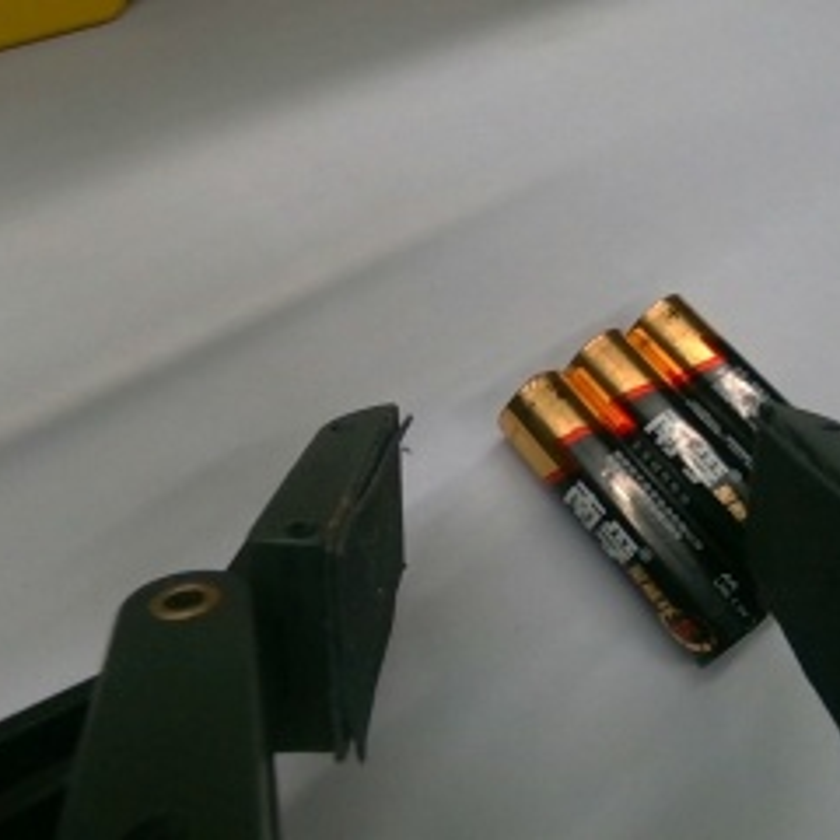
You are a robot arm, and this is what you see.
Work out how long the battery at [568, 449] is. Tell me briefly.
I'd guess 0.050 meters.
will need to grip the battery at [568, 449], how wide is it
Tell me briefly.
0.012 meters wide.
